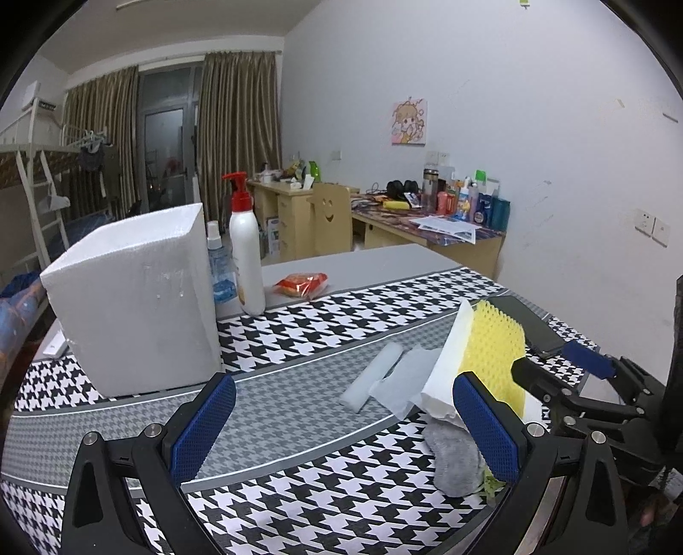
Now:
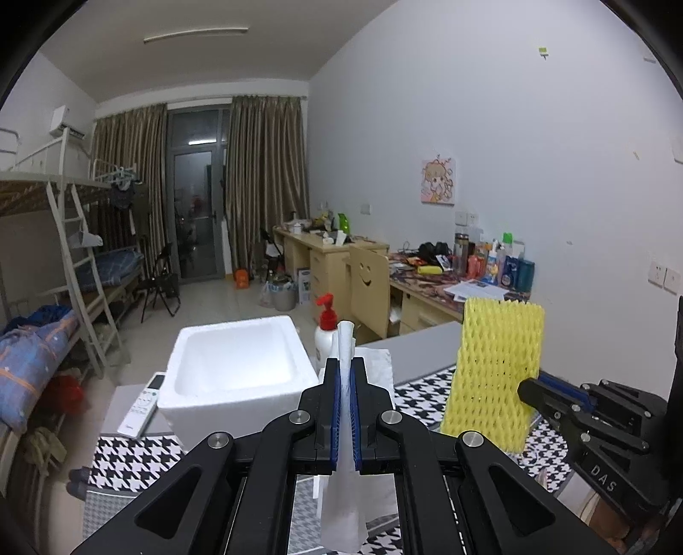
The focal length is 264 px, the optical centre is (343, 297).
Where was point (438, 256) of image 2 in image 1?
[406, 194]
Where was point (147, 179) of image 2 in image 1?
[118, 142]
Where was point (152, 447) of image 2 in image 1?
[68, 365]
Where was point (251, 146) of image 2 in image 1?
[223, 101]
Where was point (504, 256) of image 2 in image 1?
[477, 193]
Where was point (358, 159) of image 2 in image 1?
[330, 107]
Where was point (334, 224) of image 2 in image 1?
[305, 172]
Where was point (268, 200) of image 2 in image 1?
[240, 153]
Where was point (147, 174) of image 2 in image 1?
[118, 136]
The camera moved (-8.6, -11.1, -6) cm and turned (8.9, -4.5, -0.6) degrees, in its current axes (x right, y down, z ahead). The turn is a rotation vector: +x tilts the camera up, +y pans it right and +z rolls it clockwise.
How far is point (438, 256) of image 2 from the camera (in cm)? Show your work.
Match in image 1: (406, 194)
Lens distortion: too large to triangulate
Depth by eye ≈ 137.2 cm
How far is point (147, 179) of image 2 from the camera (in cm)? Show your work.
Match in image 1: (118, 142)
Lens distortion: too large to triangulate
Depth by eye ≈ 254.8 cm
